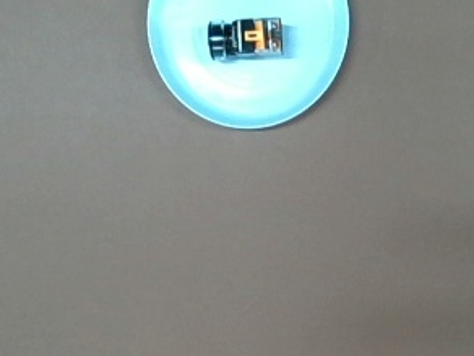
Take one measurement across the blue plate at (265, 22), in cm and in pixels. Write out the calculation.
Physical span: about 18.3 cm
Opposite edges: (148, 22), (348, 22)
Span in the image = 348 - 148 = 200 px
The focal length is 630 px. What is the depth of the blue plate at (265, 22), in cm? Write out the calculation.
Depth = focal length * physical span / span in the image = 630 * 18.3 / 200 = 57.6 cm
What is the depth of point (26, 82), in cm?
60.7
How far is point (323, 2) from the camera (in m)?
0.573
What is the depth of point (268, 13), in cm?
58.0
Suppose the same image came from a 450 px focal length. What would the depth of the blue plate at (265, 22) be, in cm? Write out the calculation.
Depth = focal length * physical span / span in the image = 450 * 18.3 / 200 = 41.2 cm
